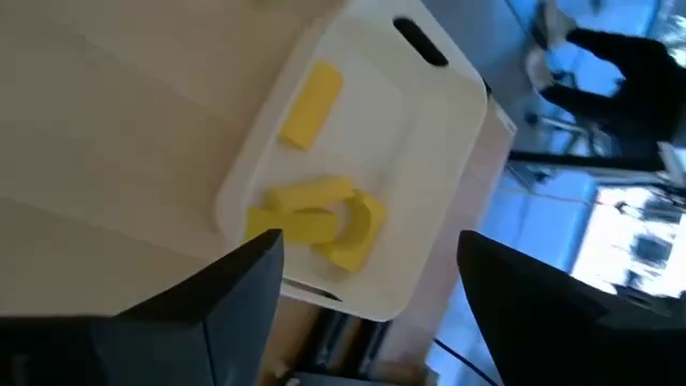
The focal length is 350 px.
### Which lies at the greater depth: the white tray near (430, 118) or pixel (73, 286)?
the white tray near (430, 118)

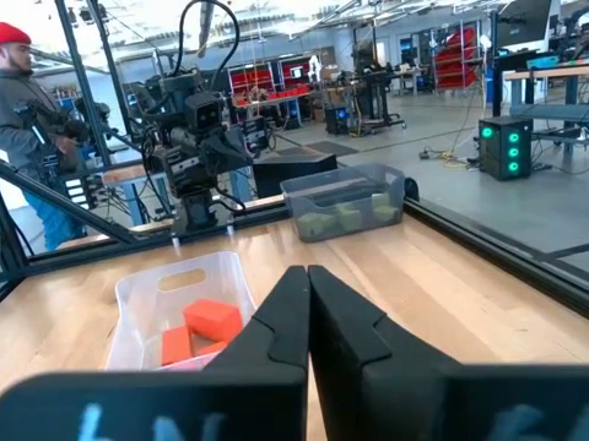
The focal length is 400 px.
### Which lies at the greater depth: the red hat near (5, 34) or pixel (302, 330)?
the red hat near (5, 34)

